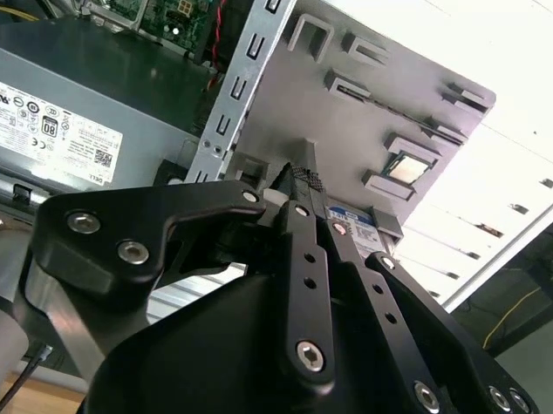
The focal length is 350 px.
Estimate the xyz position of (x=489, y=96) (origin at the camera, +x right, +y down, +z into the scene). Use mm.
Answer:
(205, -106, 330)

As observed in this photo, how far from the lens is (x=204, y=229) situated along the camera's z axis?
10.0 cm

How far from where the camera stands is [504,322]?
168.2 cm

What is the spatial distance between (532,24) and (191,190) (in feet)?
1.188

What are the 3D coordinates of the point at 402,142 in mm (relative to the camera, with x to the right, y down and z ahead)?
(128, -66, 351)

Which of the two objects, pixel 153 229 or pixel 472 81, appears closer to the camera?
pixel 153 229

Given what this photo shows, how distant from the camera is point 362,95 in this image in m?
0.317

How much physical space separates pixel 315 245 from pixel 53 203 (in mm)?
66

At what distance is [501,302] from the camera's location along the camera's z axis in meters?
1.620

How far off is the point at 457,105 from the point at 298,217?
27.4cm

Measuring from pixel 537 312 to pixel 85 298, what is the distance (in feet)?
6.823

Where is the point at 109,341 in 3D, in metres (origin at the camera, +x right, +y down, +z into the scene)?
(-0.031, 0.025, 0.064)

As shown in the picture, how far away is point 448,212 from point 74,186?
390 millimetres

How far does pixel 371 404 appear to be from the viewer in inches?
2.65

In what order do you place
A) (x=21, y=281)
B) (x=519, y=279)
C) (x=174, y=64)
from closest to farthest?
(x=21, y=281) < (x=174, y=64) < (x=519, y=279)

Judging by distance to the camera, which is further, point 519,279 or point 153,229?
point 519,279

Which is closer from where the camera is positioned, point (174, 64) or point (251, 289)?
point (251, 289)

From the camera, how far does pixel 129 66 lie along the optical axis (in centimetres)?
24.3

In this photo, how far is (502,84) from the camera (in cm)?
33.4

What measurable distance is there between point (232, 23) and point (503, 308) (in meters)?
1.925

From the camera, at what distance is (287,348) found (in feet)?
0.206

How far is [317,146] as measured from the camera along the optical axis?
1.207 ft

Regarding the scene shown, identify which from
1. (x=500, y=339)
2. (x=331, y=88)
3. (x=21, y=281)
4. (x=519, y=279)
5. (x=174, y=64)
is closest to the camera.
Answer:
(x=21, y=281)
